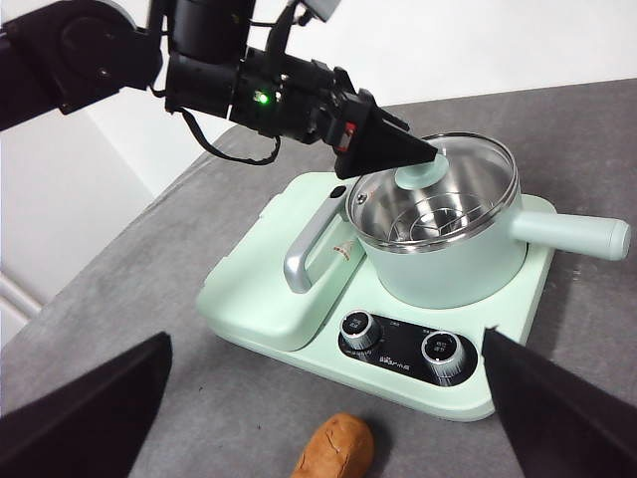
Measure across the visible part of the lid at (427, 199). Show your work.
Actual size ≈ 15.3 cm
Edges: (363, 239), (507, 150)
Size in the image = √((507 - 363)² + (239 - 150)²) = 169 px
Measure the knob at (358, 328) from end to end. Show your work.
Actual size ≈ 3.9 cm
Edges: (346, 314), (372, 345)
Size in the image = √((372 - 346)² + (345 - 314)²) = 40 px
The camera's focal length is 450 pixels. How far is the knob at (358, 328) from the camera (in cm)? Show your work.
Depth = focal length · actual size / size in the image = 450 · 3.9 / 40 = 43.9 cm
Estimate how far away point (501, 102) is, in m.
0.749
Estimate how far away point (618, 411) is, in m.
0.080
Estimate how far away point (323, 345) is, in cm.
44.9
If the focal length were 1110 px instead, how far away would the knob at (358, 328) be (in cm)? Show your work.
Depth = focal length · actual size / size in the image = 1110 · 3.9 / 40 = 108.2 cm
